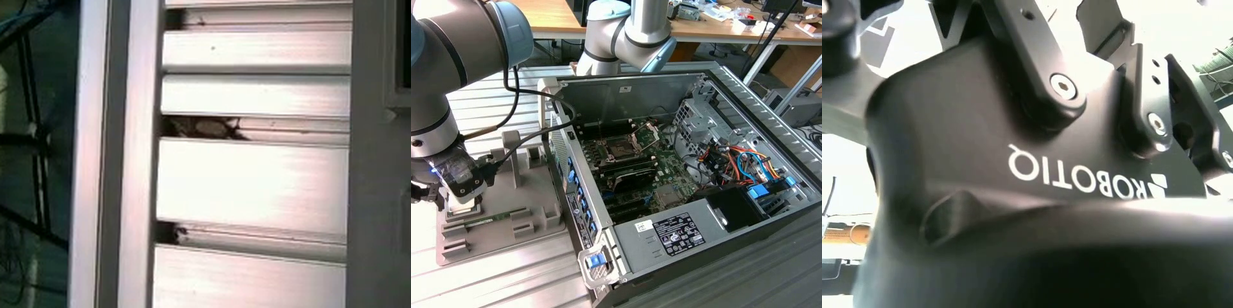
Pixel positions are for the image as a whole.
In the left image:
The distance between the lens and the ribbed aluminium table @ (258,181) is 22.7 cm.
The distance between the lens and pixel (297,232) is 22.5 cm.
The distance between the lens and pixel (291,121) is 22.6 cm.
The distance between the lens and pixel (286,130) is 22.7 cm.
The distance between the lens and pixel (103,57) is 25.0 cm.
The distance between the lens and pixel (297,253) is 22.7 cm.
